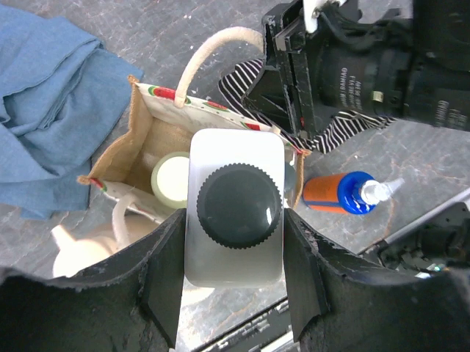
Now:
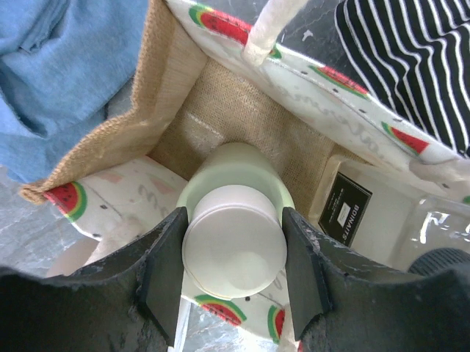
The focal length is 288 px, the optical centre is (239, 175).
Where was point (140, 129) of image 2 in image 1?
[126, 151]
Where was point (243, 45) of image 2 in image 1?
[173, 100]
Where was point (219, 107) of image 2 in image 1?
[164, 145]
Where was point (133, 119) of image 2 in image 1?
[128, 137]
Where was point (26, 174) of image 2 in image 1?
[40, 209]
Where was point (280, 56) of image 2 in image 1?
[190, 102]
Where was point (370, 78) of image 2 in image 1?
[243, 111]
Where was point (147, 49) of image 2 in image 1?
[133, 105]
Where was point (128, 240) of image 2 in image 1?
[133, 197]
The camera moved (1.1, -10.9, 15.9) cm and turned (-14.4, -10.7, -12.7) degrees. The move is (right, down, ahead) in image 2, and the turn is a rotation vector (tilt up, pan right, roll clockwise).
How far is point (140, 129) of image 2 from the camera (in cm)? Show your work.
Same point in image 1: (126, 151)
Lens distortion: small
Corrected for the turn = (126, 151) rotated by (14.4, 10.7, 12.7) degrees = (195, 59)
Parallax in y = 59 − 129 = -70 px
Pixels from centre = 59 − 175 = -116 px
Depth = (focal length × move down − pixels from centre × move ahead) ÷ parallax = (288 × (-10.9) − (-116) × 15.9) ÷ (-70) = (-3139.2 − (-1844.4)) ÷ (-70) = -1294.8 ÷ (-70) = 18.5 cm
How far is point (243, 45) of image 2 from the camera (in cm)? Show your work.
Same point in image 1: (173, 100)
Lens distortion: small
Corrected for the turn = (173, 100) rotated by (14.4, 10.7, 12.7) degrees = (252, 10)
Parallax in y = 10 − 45 = -35 px
Pixels from centre = 10 − 175 = -165 px
Depth = (focal length × move down − pixels from centre × move ahead) ÷ parallax = (288 × (-10.9) − (-165) × 15.9) ÷ (-35) = (-3139.2 − (-2623.5)) ÷ (-35) = -515.7 ÷ (-35) = 14.7 cm
